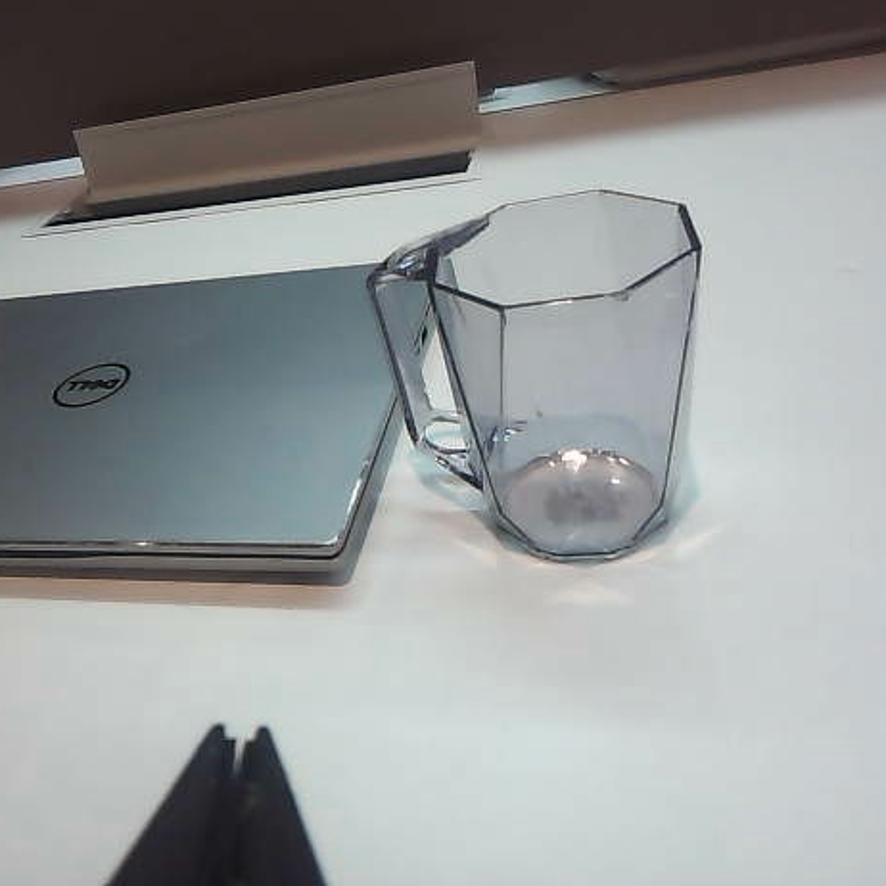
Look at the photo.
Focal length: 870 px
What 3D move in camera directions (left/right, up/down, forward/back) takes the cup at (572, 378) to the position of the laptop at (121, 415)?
left: 16.6 centimetres; down: 0.9 centimetres; forward: 15.4 centimetres
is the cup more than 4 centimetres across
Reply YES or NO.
YES
